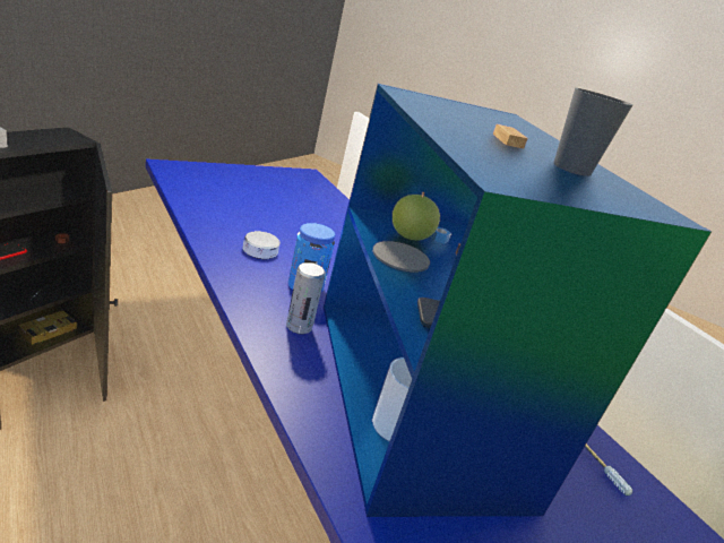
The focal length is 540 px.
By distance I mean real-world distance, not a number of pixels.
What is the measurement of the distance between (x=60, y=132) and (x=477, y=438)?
1.810 metres

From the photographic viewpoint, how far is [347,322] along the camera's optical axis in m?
1.109

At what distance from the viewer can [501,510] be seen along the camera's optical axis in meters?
0.774

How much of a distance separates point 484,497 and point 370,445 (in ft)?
0.596

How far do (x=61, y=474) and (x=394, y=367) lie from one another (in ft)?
4.362

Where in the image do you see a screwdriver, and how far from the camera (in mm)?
[612, 475], 896 mm

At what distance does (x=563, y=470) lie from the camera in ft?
2.466

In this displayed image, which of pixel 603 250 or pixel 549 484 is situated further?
pixel 549 484

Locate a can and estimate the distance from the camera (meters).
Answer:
(304,298), 1.009 meters

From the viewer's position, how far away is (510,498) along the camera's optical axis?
76.3 centimetres

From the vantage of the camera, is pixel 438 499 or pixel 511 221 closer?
pixel 511 221

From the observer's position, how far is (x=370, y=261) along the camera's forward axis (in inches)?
33.61

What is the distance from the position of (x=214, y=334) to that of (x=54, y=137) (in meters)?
1.013

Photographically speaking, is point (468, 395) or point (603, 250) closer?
point (603, 250)

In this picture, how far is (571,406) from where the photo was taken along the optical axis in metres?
0.688

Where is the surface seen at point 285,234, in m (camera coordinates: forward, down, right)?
(1.425, -0.097, -0.201)

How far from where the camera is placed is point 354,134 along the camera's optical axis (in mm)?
1935

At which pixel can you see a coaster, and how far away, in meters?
[401, 256], 0.887 meters

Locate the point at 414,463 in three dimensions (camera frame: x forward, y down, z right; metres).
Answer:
(0.689, 0.244, 0.067)

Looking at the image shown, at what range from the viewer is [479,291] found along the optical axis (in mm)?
569

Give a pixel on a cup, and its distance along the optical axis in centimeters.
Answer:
(588, 130), 65.0 centimeters
